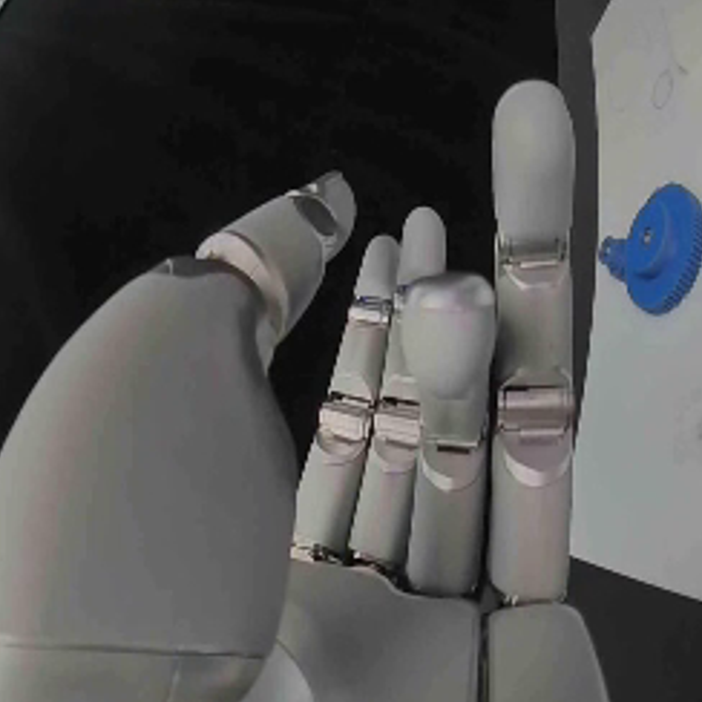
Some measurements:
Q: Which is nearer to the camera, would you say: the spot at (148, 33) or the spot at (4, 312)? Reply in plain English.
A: The spot at (4, 312) sits closer.
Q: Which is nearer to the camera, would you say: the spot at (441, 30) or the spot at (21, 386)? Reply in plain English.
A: The spot at (21, 386) sits closer.
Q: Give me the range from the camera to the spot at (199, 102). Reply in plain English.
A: About 64.2 cm.
